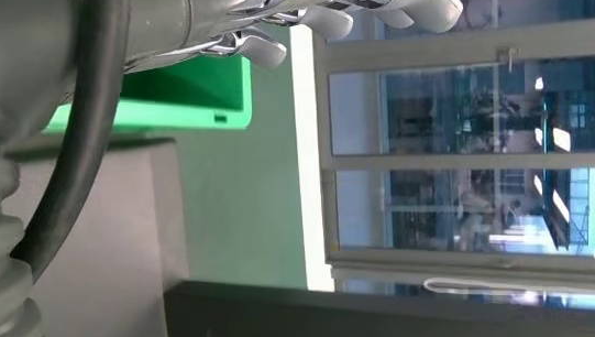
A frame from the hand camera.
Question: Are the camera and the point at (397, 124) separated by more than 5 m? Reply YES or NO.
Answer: NO

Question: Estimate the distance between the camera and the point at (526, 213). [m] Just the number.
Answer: 2.32

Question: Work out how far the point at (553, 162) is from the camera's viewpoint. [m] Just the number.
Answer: 2.23

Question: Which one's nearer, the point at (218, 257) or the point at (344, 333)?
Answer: point at (344, 333)

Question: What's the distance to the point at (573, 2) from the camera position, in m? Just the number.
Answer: 2.08

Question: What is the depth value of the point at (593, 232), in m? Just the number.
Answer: 2.18

